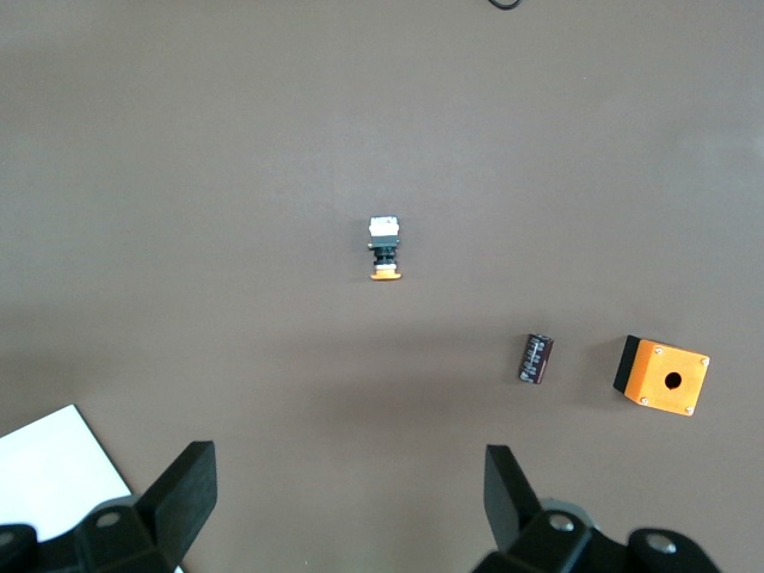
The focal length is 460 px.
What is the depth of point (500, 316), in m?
0.621
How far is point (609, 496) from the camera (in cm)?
64.7
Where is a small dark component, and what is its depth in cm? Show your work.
Pixel: (537, 352)
Endpoints: (529, 381), (542, 335)
Size in pixels = sqrt((542 - 529)**2 + (381 - 335)**2) = 48 px
Real size ~ 6.3 cm
Depth = focal length * real size / size in pixels = 460 * 6.3 / 48 = 60.4 cm
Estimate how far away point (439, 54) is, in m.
0.585
